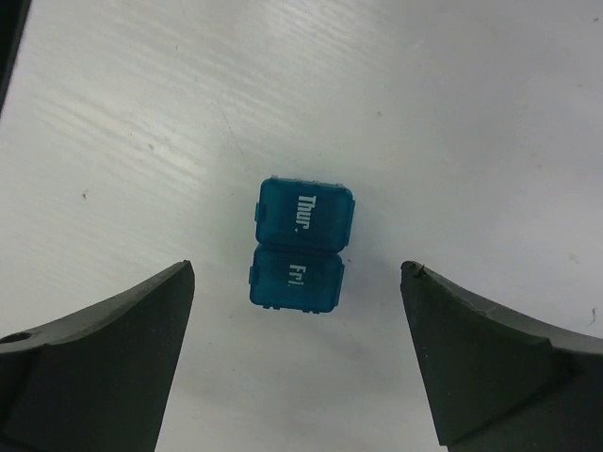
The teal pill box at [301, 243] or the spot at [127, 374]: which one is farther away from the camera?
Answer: the teal pill box at [301, 243]
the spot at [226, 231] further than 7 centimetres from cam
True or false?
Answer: true
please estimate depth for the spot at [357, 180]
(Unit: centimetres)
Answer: about 17.2 centimetres
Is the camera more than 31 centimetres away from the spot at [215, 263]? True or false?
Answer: false
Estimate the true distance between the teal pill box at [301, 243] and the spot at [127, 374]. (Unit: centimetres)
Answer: about 8.3 centimetres
